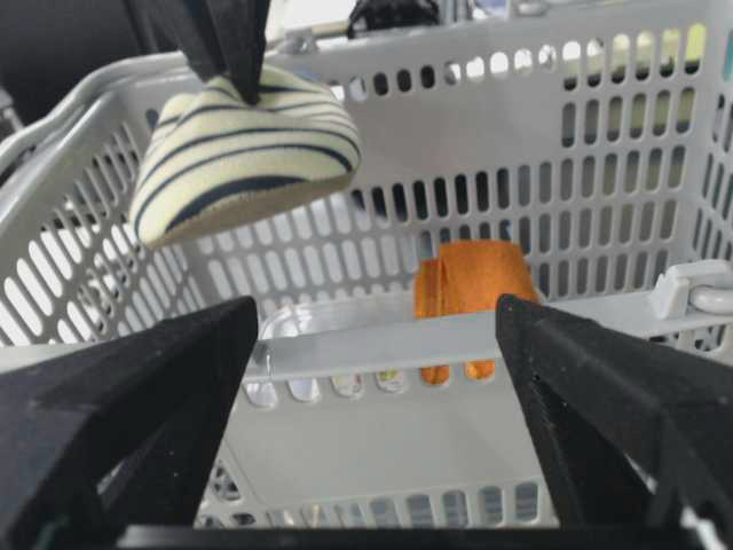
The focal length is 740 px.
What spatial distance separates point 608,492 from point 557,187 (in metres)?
0.393

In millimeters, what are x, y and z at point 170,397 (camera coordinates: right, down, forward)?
(-28, 16, 109)

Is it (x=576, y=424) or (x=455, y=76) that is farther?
(x=455, y=76)

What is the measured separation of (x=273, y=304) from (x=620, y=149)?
261mm

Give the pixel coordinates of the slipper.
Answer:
(241, 156)

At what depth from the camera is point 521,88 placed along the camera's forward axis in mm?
452

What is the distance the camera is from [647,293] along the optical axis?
22.9 centimetres

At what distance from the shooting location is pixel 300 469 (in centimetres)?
28.9

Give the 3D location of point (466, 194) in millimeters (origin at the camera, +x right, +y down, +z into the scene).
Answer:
(71, -62, 510)

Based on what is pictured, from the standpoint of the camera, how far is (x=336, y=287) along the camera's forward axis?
543 mm

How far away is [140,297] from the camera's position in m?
0.441

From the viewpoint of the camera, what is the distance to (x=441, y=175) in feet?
1.618

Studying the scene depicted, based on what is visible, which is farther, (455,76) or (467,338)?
(455,76)

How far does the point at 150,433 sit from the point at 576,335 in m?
0.066

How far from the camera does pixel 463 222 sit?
0.503m

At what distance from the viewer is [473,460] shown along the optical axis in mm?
286

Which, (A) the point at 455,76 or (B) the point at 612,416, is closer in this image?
(B) the point at 612,416

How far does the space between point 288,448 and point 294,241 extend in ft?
0.823
